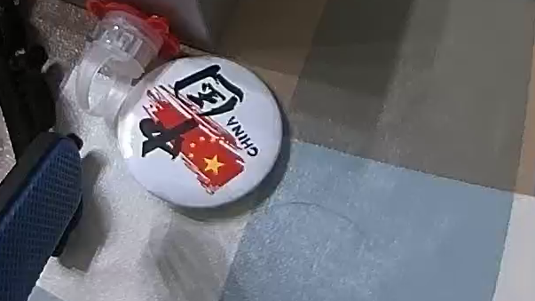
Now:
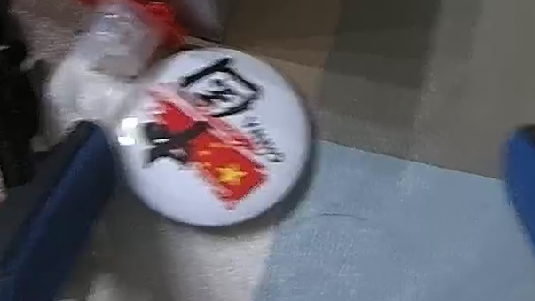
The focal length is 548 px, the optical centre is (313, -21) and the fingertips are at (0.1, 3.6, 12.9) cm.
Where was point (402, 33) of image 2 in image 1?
[372, 47]
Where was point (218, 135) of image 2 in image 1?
[204, 131]
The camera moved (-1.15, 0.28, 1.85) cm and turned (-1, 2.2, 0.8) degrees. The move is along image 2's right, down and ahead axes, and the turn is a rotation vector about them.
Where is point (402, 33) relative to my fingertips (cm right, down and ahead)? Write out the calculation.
In image 1: (372, 47)
Lens distortion: small
Without the rotation = (372, 47) rotated by (1, -2.2, -0.8) degrees = (352, 36)
Parallax in x = 352 − 402 = -50 px
Pixels from centre = 352 − 313 = 39 px
Depth = (focal length × move right − pixels from centre × move ahead) / parallax = (548 × (-1.15) − 39 × 1.85) / (-50) = (-630.2 − 72.15) / (-50) = -702.35 / (-50) = 14.0 cm
Right of the camera = (x − centre x) × depth / focal length = (402 − 313) × 14.0 / 548 = 2.3 cm
Down from the camera = (y − centre y) × depth / focal length = (33 − (-21)) × 14.0 / 548 = 1.4 cm
Offset = (right, down, depth) − fingertips = (2.3, 1.4, 14.0) − (0.1, 3.6, 12.9) = (2.2, -2.2, 1.1) cm
Would the fingertips close on that exact spot? no
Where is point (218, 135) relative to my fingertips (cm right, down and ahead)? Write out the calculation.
In image 1: (204, 131)
Lens distortion: small
Without the rotation = (204, 131) rotated by (1, -2.2, -0.8) degrees = (185, 124)
Parallax in x = 185 − 218 = -33 px
Pixels from centre = 185 − 313 = -128 px
Depth = (focal length × move right − pixels from centre × move ahead) / parallax = (548 × (-1.15) − (-128) × 1.85) / (-33) = (-630.2 − (-236.8)) / (-33) = -393.4 / (-33) = 11.9 cm
Right of the camera = (x − centre x) × depth / focal length = (218 − 313) × 11.9 / 548 = -2.1 cm
Down from the camera = (y − centre y) × depth / focal length = (135 − (-21)) × 11.9 / 548 = 3.4 cm
Offset = (right, down, depth) − fingertips = (-2.1, 3.4, 11.9) − (0.1, 3.6, 12.9) = (-2.2, -0.2, -1.0) cm
Would the fingertips close on that exact spot? maybe
